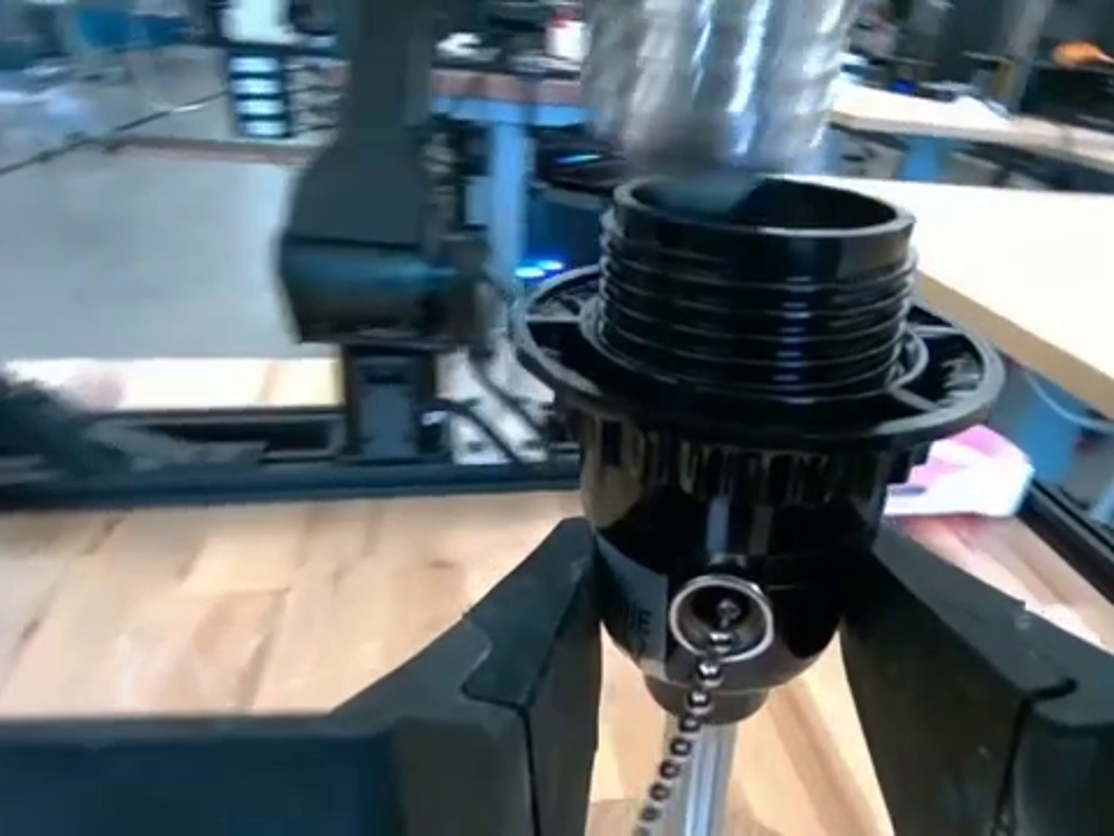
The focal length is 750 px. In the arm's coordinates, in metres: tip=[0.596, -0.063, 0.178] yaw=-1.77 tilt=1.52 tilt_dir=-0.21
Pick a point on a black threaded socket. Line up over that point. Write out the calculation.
Black threaded socket: at (760, 326)
Spot straight below the gripper: (724, 540)
Offset right in the image ≈ -0.004 m
Offset up in the image ≈ -0.021 m, after correcting for the viewing angle (in raw pixels, the point is above the landing spot)
Image right, in the arm's axes = (cos(yaw), sin(yaw)) = (cos(-1.77), sin(-1.77)) = (-0.198, -0.980)
Image up, in the arm's axes = (-sin(yaw), cos(yaw)) = (0.980, -0.198)
Move = offset right × image right + offset up × image up = -0.004 × (-0.198, -0.980) + (-0.021) × (0.980, -0.198) = (-0.020, 0.008) m
Goal = tip + move = (0.596, -0.063) + (-0.020, 0.008) = (0.576, -0.055) m
Length of the move = √((-0.020)² + 0.008²) = 0.022 m
Lined up to begin with (within 0.02 m)? 0.022 ≥ 0.02, so no
